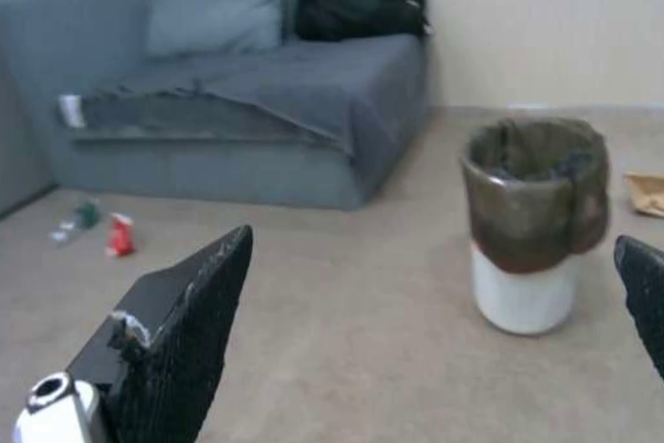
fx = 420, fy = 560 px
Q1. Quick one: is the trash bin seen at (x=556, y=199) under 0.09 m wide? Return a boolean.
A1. false

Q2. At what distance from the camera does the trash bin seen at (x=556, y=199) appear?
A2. 0.672 m

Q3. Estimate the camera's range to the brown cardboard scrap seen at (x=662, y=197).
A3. 1.027 m

